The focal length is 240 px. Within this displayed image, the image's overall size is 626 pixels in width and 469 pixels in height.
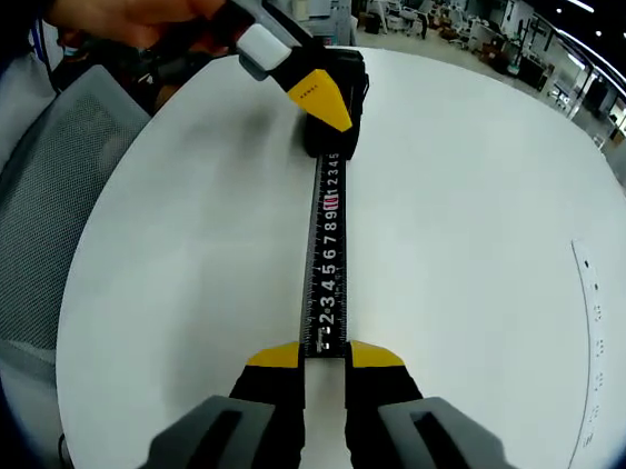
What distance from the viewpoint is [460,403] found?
0.100 metres

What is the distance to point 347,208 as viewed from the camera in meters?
0.173

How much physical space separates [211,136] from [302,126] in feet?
0.335

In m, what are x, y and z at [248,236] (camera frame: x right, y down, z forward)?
(-0.047, 0.001, 0.166)

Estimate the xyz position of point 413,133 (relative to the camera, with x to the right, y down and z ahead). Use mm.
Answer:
(103, -106, 215)

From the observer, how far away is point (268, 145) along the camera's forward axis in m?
0.212

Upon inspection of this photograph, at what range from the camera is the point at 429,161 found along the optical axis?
19.5 centimetres

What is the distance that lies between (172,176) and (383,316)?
0.739ft

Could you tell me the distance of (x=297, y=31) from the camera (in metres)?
0.155

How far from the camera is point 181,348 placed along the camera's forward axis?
5.05 inches

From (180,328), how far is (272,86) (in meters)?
0.307

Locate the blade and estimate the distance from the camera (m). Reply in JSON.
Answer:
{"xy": [326, 257], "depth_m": 0.134}

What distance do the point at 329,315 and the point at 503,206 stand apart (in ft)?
0.626

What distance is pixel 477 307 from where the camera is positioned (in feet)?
0.427

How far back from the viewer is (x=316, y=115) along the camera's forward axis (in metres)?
0.138

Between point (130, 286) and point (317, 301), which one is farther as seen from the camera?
point (130, 286)

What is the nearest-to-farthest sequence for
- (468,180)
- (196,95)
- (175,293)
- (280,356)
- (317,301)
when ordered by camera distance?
1. (280,356)
2. (317,301)
3. (175,293)
4. (468,180)
5. (196,95)

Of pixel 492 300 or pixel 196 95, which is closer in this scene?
pixel 492 300
